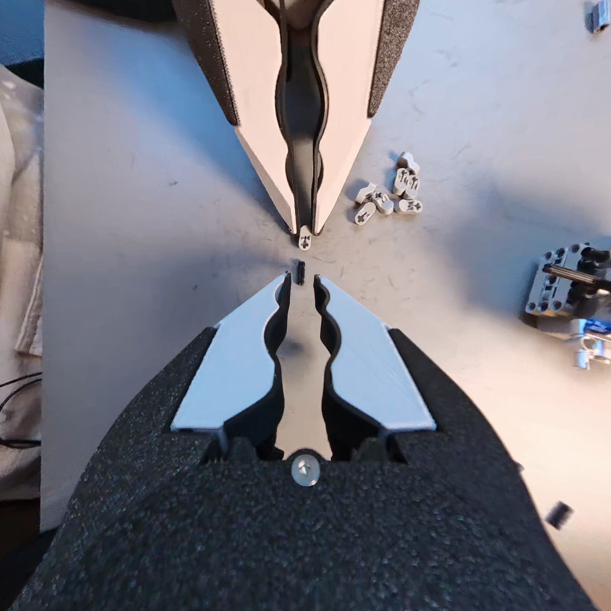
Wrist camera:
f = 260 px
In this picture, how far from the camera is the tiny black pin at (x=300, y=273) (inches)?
around 6.4 in
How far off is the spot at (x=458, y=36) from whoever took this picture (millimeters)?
around 171 mm
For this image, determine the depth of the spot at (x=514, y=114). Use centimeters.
around 16.7 cm
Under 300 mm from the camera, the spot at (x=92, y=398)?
yes
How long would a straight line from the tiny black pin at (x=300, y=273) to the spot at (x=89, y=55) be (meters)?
around 0.214 m
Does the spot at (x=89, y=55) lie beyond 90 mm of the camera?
yes
